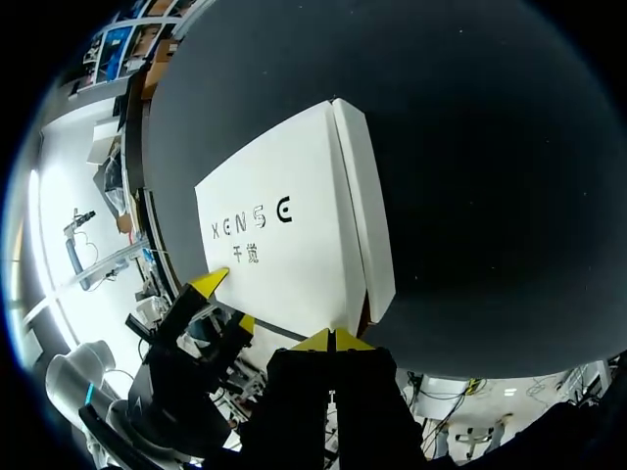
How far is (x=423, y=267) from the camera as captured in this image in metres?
0.140

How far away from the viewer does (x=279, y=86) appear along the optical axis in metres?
0.144

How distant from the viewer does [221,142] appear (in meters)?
0.210

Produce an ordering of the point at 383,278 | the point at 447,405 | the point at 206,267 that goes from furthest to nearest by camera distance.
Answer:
the point at 447,405 → the point at 206,267 → the point at 383,278

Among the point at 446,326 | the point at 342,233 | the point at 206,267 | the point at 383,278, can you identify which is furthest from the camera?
the point at 206,267

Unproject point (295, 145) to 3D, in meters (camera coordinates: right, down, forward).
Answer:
(-0.018, -0.056, 0.099)

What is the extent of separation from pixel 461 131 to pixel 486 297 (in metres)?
0.118

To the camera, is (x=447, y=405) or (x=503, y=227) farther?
(x=447, y=405)

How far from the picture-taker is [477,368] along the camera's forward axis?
0.452 feet

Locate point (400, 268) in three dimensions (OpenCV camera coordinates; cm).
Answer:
(5.5, 1.4, 15.1)

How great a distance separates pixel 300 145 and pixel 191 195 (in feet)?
1.003

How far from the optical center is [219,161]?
0.223 meters

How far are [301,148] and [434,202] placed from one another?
90 mm

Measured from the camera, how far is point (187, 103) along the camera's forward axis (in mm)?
233

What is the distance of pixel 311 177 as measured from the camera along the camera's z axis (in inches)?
3.84

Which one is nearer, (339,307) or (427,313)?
(339,307)

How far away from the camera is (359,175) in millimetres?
98

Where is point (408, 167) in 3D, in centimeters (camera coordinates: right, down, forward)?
(5.3, -5.5, 12.2)

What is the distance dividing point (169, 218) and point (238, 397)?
9.848 feet

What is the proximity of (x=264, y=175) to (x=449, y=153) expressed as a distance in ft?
0.386

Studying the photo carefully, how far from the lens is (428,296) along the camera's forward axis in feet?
0.477

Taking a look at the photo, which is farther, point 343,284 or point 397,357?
point 397,357
